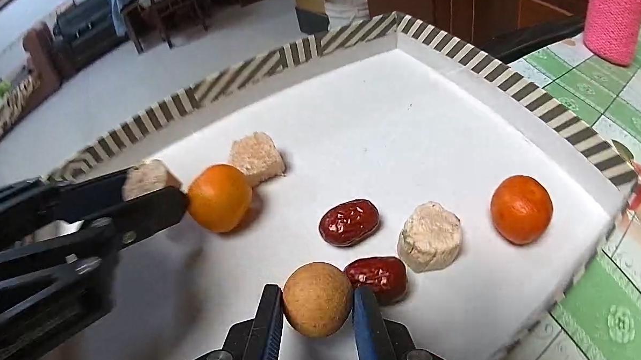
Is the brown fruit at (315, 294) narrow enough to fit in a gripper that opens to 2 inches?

yes

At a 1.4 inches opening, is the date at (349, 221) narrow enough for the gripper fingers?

yes

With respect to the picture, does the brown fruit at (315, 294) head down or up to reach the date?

up

